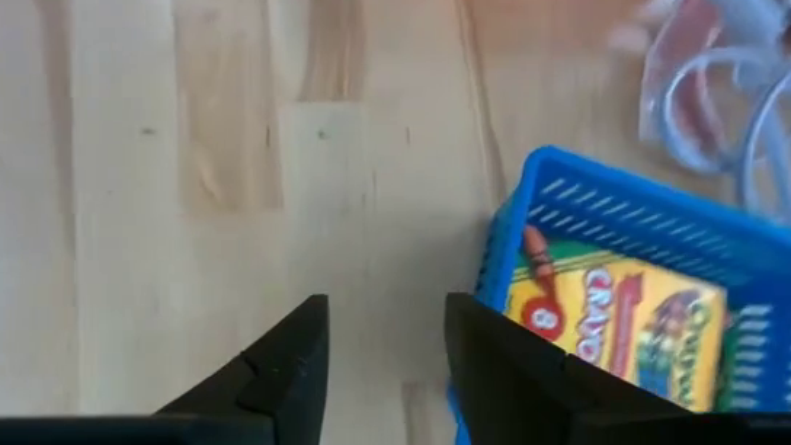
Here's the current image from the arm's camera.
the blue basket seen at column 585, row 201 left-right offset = right by 7.8 centimetres
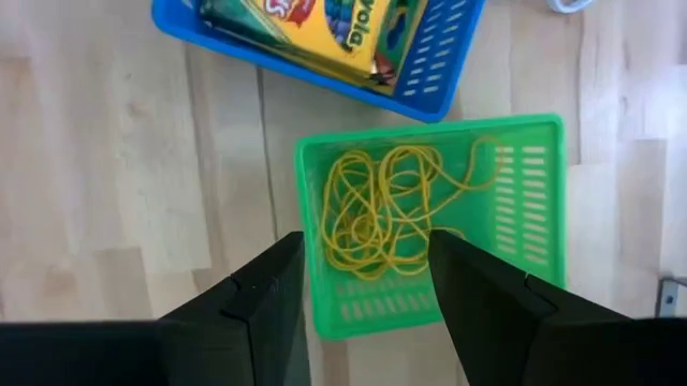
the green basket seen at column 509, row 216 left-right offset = right by 10.5 centimetres
